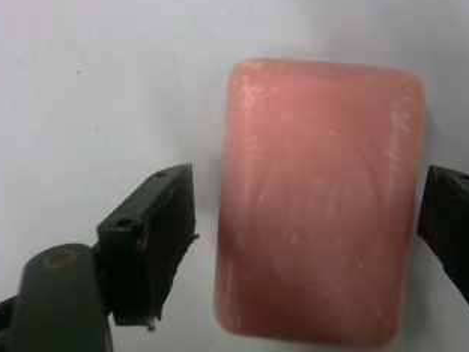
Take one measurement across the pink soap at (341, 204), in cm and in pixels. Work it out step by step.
True size ≈ 5.1 cm
Edge pixels: (222, 196), (412, 210)
Size in pixels = √((412 - 222)² + (210 - 196)²) = 191 px
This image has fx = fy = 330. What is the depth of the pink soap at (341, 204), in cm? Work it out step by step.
Distance from the camera = focal length × true size / size in pixels = 330 × 5.1 / 191 = 8.8 cm
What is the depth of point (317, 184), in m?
0.085
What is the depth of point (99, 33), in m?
0.113
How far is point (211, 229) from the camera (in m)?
0.118
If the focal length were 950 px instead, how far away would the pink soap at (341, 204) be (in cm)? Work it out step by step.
Distance from the camera = focal length × true size / size in pixels = 950 × 5.1 / 191 = 25.4 cm
